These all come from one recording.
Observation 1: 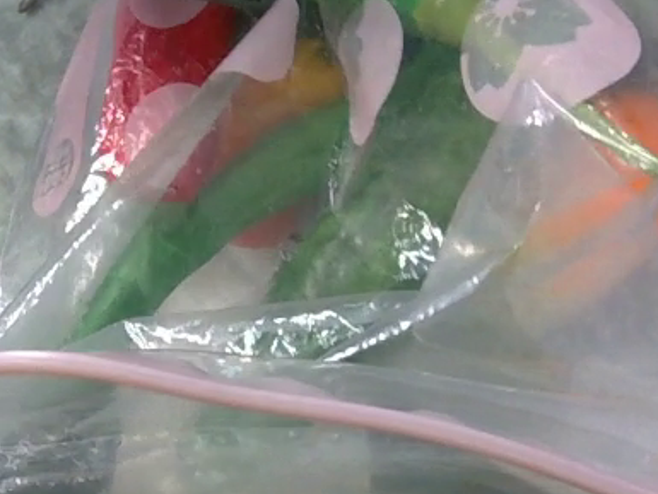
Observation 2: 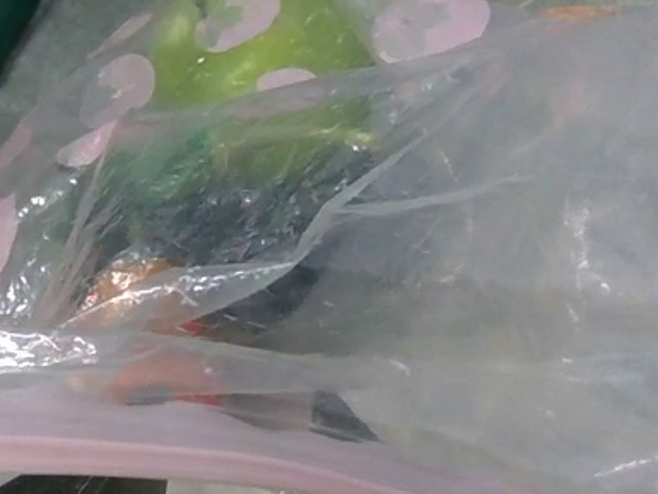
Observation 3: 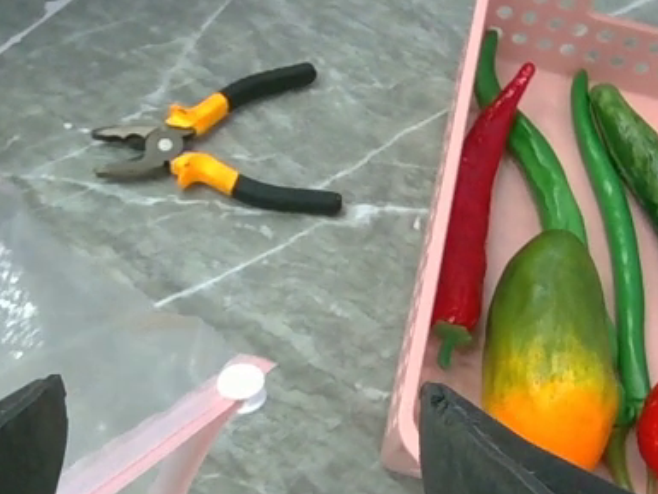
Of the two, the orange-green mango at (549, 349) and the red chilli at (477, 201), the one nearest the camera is the orange-green mango.
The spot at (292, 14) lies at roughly 48.3 cm from the camera.
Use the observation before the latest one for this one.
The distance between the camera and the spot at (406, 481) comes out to 9.2 cm.
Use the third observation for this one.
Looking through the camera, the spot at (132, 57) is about 45.1 cm away.
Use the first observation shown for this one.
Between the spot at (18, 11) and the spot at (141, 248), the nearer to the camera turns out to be the spot at (141, 248).
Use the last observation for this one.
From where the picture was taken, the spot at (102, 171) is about 40.3 cm away.
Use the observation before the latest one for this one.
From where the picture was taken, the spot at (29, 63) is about 41.0 cm away.
